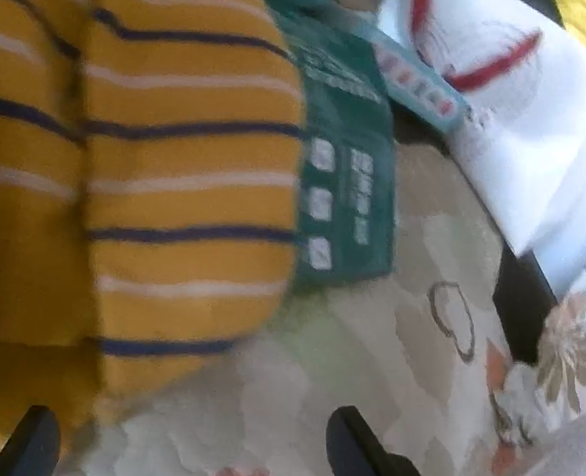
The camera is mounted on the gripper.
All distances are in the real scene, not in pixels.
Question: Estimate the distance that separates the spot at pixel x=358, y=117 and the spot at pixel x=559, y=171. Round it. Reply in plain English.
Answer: ~0.41 m

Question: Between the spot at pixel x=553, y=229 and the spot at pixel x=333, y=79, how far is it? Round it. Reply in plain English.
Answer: Close to 0.54 m.

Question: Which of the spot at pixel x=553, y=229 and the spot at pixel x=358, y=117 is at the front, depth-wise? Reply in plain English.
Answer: It looks like the spot at pixel x=358, y=117 is nearer.

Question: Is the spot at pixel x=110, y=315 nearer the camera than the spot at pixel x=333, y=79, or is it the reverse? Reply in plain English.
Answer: the spot at pixel x=110, y=315

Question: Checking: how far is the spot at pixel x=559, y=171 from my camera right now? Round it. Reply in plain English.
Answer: 0.56 m or so.

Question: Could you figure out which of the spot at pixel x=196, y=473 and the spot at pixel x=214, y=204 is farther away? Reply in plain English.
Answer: The spot at pixel x=196, y=473 is further away.

